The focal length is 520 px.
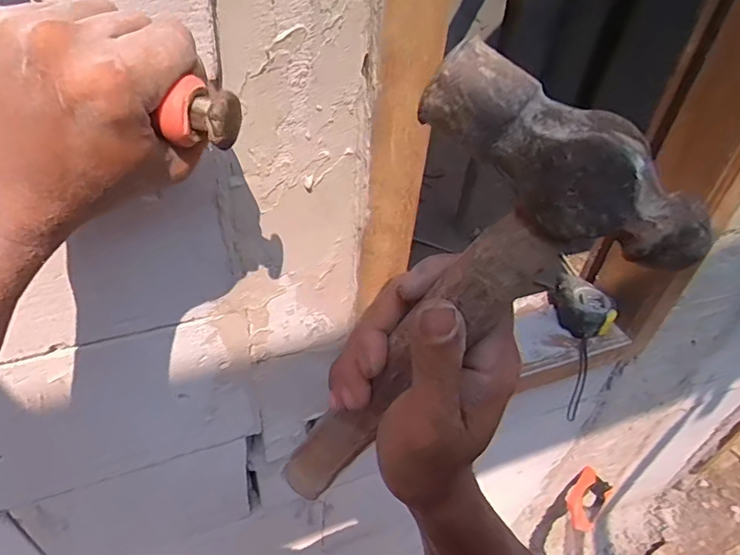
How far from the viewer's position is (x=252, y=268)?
0.42m

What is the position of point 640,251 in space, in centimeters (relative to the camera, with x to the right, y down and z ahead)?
(9.1, -0.9, 17.7)

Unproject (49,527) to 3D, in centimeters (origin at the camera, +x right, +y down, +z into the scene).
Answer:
(-33.8, 26.3, 55.1)

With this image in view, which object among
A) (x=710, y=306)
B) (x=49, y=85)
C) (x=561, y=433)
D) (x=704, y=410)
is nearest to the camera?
(x=49, y=85)

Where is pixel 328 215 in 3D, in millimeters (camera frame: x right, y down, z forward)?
(-34, -51, 425)

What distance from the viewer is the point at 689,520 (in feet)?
4.78

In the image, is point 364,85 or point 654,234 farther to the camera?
point 364,85

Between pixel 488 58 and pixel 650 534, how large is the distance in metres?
1.64

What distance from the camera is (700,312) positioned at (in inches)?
30.39

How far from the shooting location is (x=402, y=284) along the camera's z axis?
24.0cm

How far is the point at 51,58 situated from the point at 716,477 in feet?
6.22

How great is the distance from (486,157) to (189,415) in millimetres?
445

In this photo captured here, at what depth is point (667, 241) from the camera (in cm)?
16.9

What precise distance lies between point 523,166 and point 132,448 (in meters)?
0.51

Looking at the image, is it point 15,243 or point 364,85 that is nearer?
point 15,243

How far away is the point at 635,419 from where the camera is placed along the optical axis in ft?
3.31

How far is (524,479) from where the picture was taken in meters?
1.04

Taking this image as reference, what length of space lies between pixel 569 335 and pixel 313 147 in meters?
0.50

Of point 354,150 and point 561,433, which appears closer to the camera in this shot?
point 354,150

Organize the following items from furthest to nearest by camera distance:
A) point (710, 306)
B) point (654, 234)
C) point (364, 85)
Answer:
point (710, 306) > point (364, 85) > point (654, 234)

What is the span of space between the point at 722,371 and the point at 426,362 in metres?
1.08

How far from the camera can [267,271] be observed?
0.43 meters

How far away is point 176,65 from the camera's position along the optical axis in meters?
0.22
